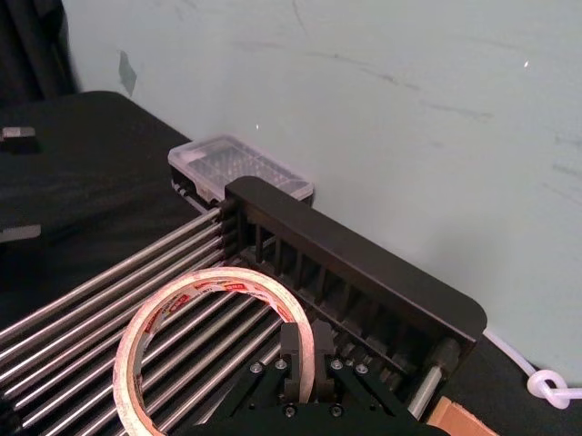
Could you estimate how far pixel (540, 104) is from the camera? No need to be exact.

0.21 m.

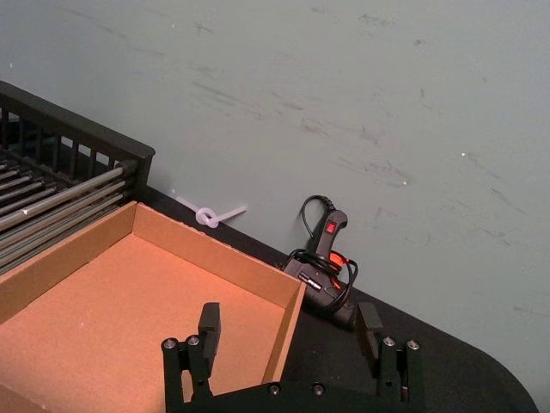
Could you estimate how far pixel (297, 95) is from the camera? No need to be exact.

0.37 m.

